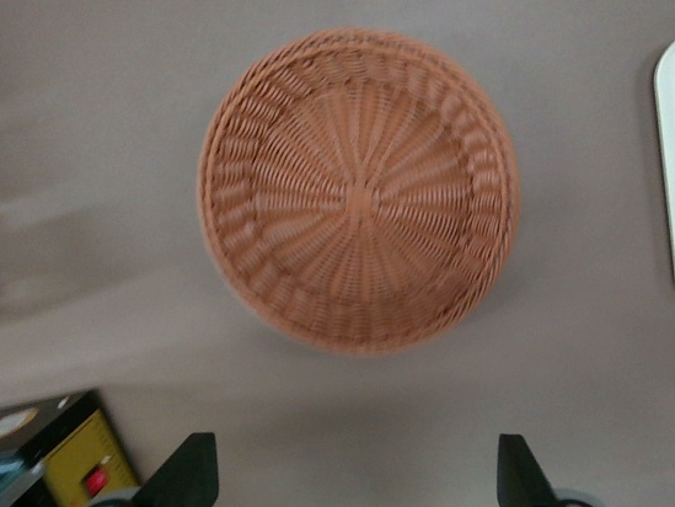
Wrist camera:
Grasp planning: width of the basket?
Answer:
Around 28.9cm
